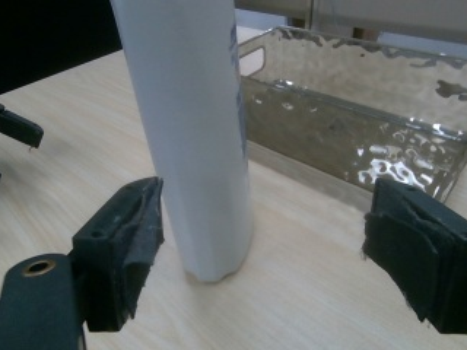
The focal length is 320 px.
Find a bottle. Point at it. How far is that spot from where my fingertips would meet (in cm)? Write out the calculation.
Where the fingertips would meet: at (261, 193), depth ≈ 11.2 cm
Bottle: at (177, 32), depth ≈ 13.1 cm
Ahead = object depth - fingertip depth = 13.1 - 11.2 = 1.9 cm
Right of the fingertips ≈ -3.3 cm
Down from the fingertips ≈ -6.5 cm
Distance = √(ahead² + right² + down²) = √(1.9² + (-3.3)² + (-6.5)²) = 7.5 cm
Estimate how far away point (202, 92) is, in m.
0.15
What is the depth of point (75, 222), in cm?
28.0
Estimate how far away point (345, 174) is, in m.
0.29
